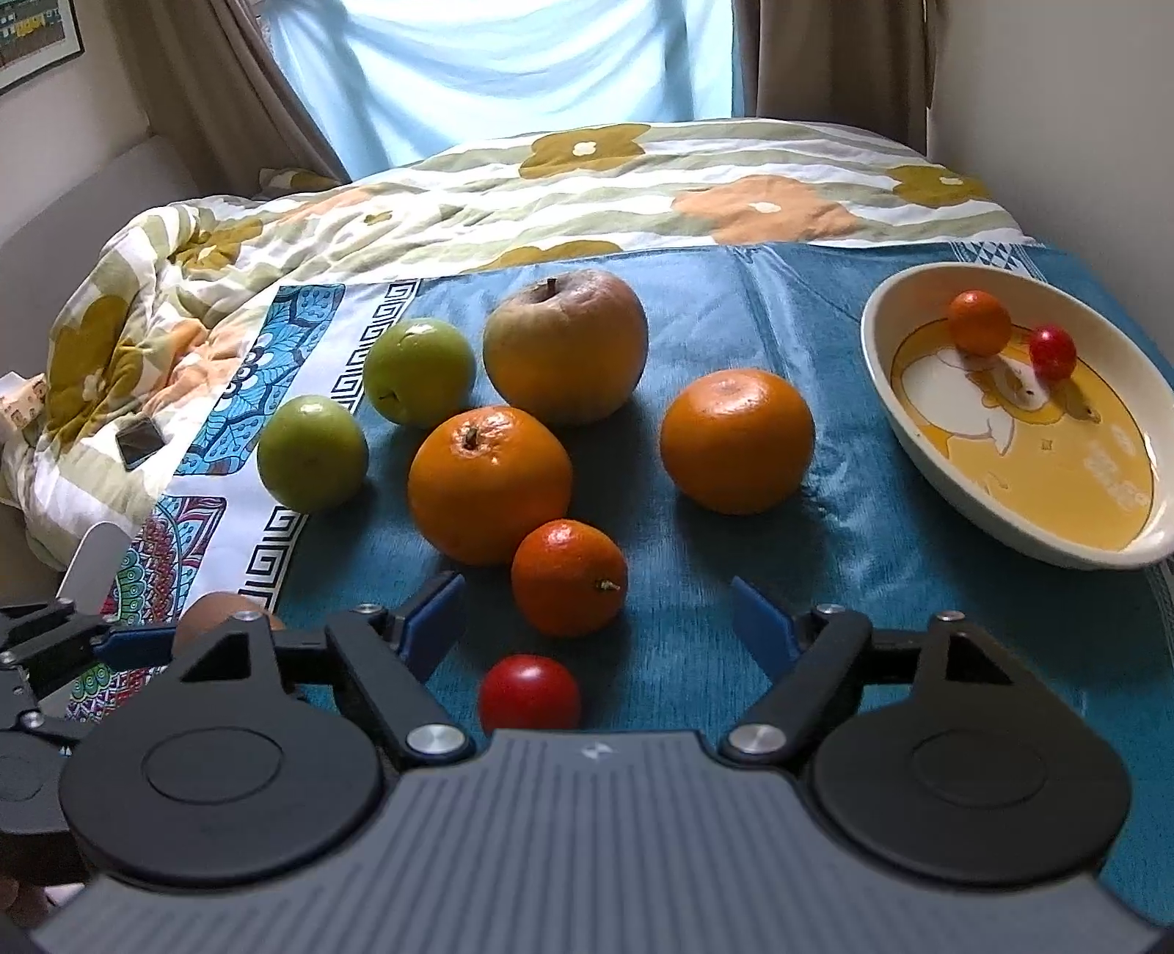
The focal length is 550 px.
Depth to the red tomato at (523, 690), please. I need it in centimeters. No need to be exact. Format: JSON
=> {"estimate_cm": 15}
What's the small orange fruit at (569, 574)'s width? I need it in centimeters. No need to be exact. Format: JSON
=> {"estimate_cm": 4}
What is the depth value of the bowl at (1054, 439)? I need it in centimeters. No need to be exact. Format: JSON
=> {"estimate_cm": 20}
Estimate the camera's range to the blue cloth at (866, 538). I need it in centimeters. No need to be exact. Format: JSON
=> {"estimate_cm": 19}
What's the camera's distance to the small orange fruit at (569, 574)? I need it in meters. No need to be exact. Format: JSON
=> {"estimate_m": 0.17}
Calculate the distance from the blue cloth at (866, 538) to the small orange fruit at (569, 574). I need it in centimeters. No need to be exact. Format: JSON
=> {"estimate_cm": 11}
